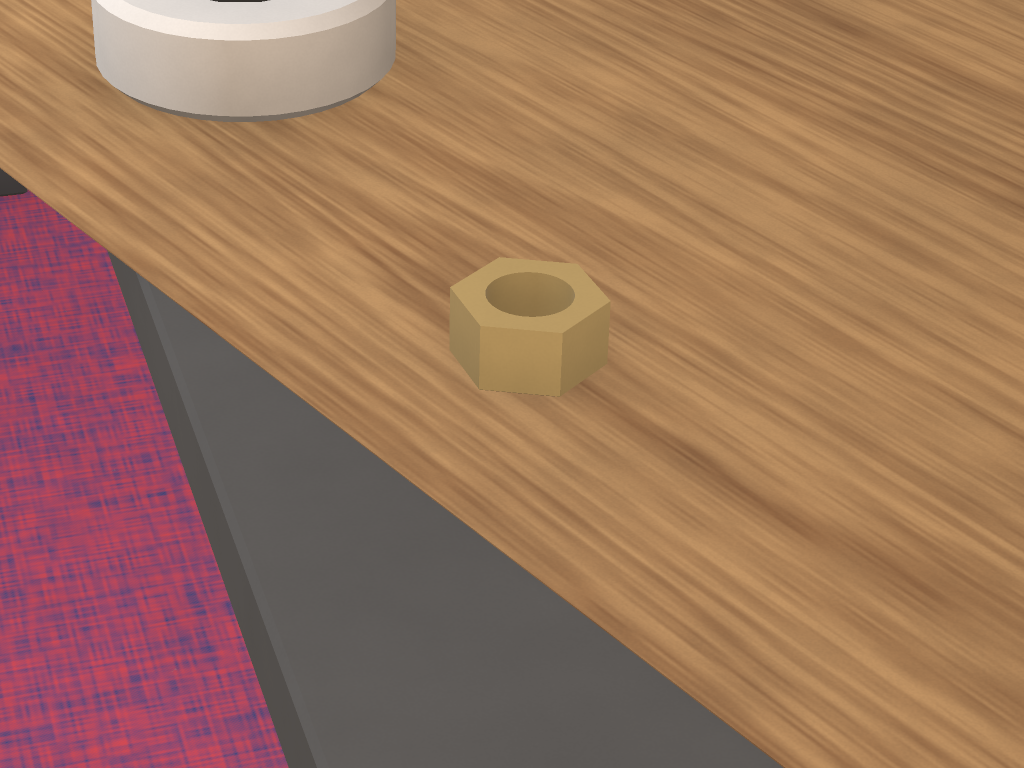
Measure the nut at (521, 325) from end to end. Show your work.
Real size ~ 4.3 cm
Opposite edges: (450, 320), (608, 333)
Size in pixels = sqrt((608 - 450)**2 + (333 - 320)**2) = 159 px
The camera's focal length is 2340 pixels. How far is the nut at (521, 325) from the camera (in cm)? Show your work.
Depth = focal length * real size / size in pixels = 2340 * 4.3 / 159 = 63.3 cm
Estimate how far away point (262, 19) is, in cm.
76.0
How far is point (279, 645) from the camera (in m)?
0.544
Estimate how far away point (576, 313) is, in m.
0.634
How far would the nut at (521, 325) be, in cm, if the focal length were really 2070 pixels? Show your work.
Depth = focal length * real size / size in pixels = 2070 * 4.3 / 159 = 56.0 cm
